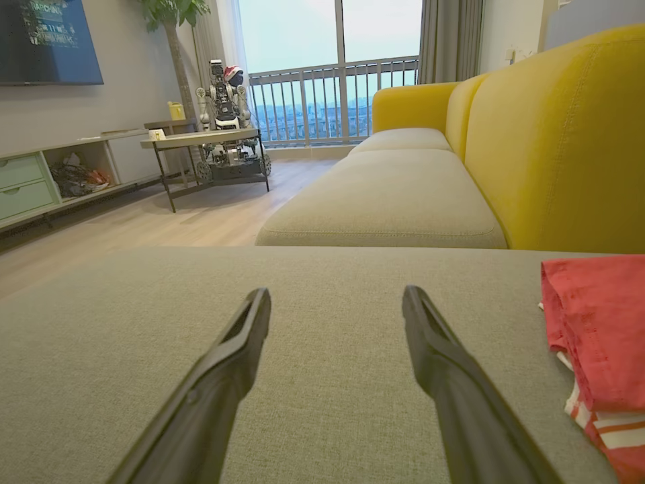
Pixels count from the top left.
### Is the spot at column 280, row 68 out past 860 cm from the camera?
Nope.

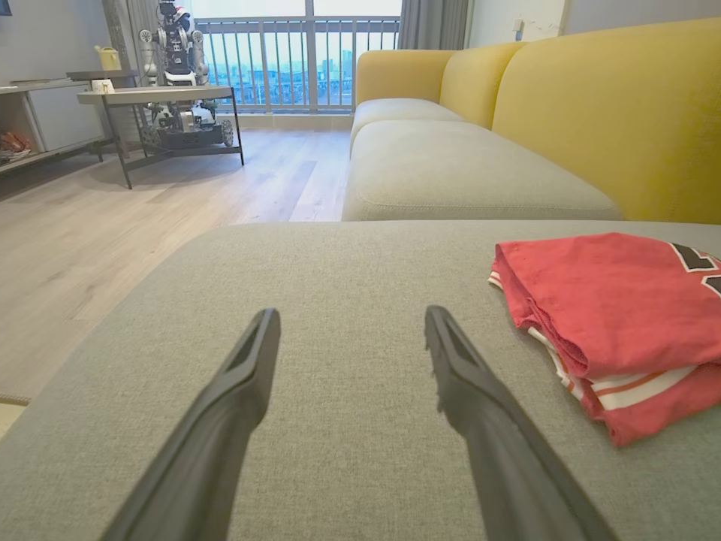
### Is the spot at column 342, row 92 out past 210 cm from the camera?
Yep.

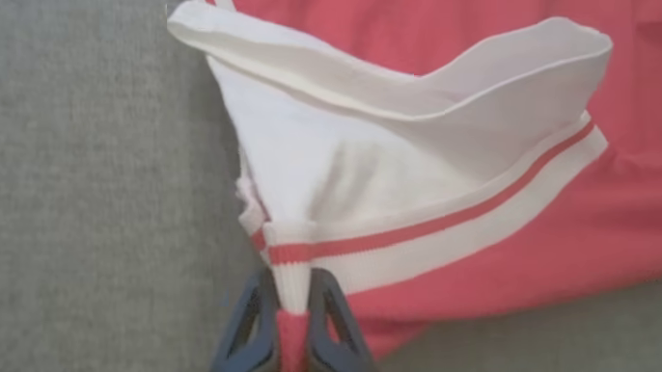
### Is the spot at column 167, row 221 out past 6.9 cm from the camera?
Yep.

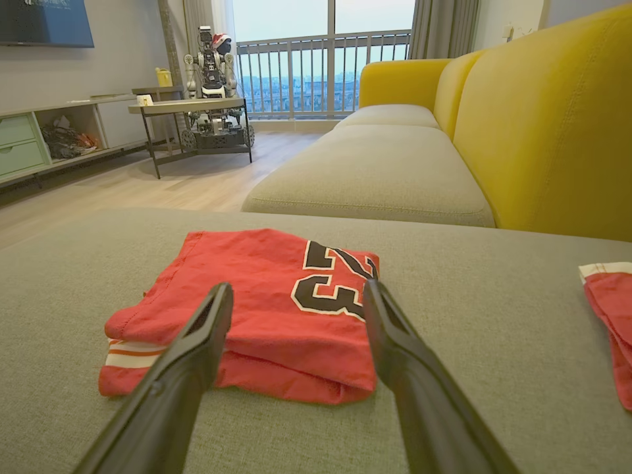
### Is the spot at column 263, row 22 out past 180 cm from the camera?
Yep.

